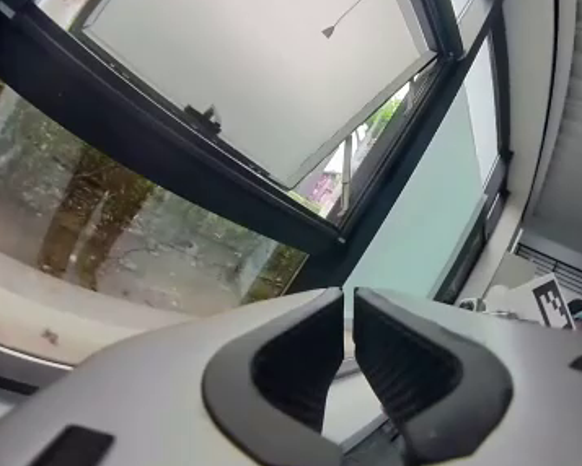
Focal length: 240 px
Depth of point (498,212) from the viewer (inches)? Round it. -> 92 inches
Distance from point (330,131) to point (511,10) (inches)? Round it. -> 51 inches
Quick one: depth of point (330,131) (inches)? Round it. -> 32 inches
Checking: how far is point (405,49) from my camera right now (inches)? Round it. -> 25 inches
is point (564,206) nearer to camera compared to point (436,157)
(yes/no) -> No
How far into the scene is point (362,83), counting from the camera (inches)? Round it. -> 28 inches
